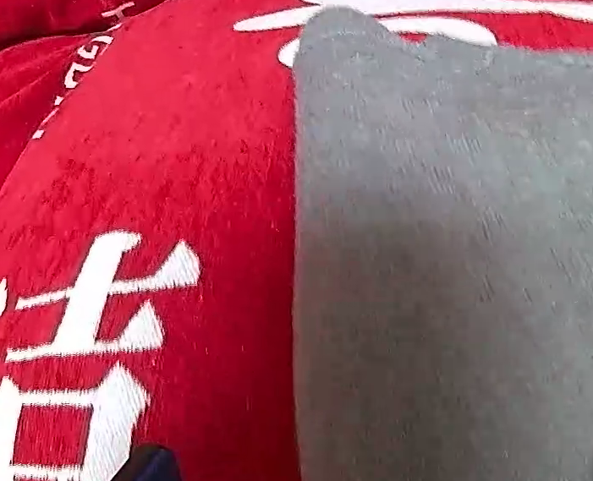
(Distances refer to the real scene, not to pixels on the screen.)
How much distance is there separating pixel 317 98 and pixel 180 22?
10.32 inches

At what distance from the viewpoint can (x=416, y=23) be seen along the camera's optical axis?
11.47 inches

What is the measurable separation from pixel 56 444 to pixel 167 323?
6.6cm

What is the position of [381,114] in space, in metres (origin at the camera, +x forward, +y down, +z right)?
(0.161, -0.040, 0.026)

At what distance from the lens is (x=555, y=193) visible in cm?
13.3

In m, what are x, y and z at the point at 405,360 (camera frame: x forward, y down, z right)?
(0.112, 0.027, 0.024)

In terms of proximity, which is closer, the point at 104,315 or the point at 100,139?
the point at 104,315

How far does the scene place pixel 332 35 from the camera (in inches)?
7.73

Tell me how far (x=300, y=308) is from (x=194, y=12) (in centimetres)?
33.6

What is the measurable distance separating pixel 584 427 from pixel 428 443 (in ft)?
0.118

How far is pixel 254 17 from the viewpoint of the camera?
34.2 centimetres

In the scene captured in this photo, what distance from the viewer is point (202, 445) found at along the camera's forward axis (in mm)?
160

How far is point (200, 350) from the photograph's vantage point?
17.9 cm

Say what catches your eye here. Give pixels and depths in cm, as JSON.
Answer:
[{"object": "grey fleece garment", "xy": [557, 313], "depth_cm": 11.2}, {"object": "red sofa cushion", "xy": [117, 160], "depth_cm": 26.5}]

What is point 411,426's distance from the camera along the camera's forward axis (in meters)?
0.104

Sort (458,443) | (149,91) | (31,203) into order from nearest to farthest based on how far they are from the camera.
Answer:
(458,443)
(31,203)
(149,91)

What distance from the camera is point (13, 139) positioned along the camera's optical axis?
0.361 m

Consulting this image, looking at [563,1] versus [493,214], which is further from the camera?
[563,1]
